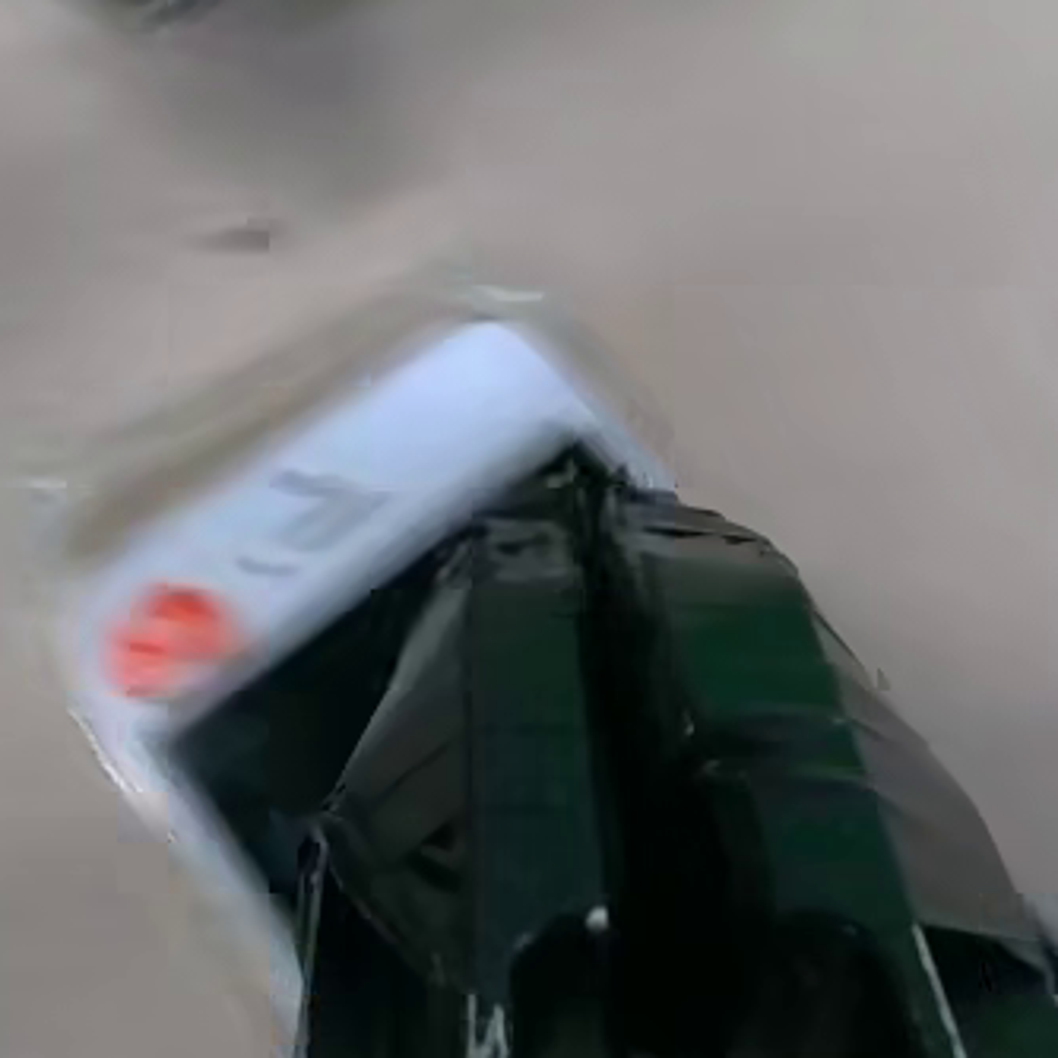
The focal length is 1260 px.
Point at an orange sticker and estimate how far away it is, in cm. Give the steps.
Pixel: (178, 628)
Endpoints: (109, 675), (223, 601)
Apparent span = √((223 − 109)² + (675 − 601)²) = 136 px
True span ≈ 1.3 cm
Distance = focal length × true span / apparent span = 1260 × 1.3 / 136 = 12.0 cm
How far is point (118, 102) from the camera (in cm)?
14.8
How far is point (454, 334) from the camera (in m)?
0.14
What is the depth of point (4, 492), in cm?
13.0
